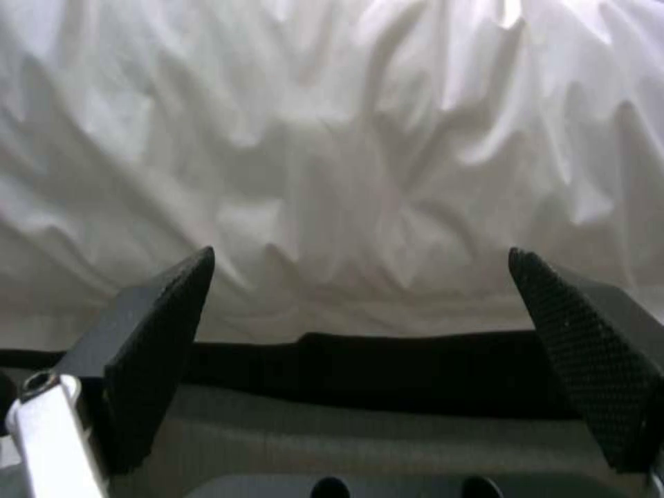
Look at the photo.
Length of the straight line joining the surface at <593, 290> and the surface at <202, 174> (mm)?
Approx. 243 millimeters
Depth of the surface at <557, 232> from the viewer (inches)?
Approx. 11.2 inches
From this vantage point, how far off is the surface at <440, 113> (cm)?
Approx. 25.8 centimeters
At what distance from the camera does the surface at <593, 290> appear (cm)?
Approx. 8.9 centimeters
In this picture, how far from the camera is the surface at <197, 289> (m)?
Approx. 0.109 meters
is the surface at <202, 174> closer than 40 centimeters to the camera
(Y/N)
Y
